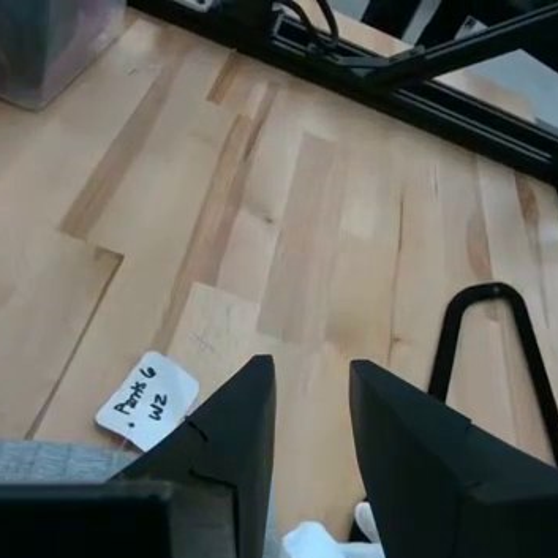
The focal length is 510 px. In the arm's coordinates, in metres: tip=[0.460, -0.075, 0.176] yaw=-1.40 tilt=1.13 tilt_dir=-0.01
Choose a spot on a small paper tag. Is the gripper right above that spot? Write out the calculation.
Small paper tag: pixel (146, 394)
Where the gripper would land: below the image
Offset right in the image ≈ -0.020 m
Offset up in the image ≈ 0.082 m
Image right, in the arm's axes = (cos(yaw), sin(yaw)) = (cos(-1.40), sin(-1.40)) = (0.170, -0.985)
Image up, in the arm's axes = (-sin(yaw), cos(yaw)) = (0.985, 0.170)
Move = offset right × image right + offset up × image up = -0.020 × (0.170, -0.985) + 0.082 × (0.985, 0.170) = (0.077, 0.034) m
Target = tip + move = (0.460, -0.075) + (0.077, 0.034) = (0.537, -0.041) m
Length of the move = √(0.077² + 0.034²) = 0.084 m
Lined up (within 0.02 m)? 0.084 ≥ 0.02, so no
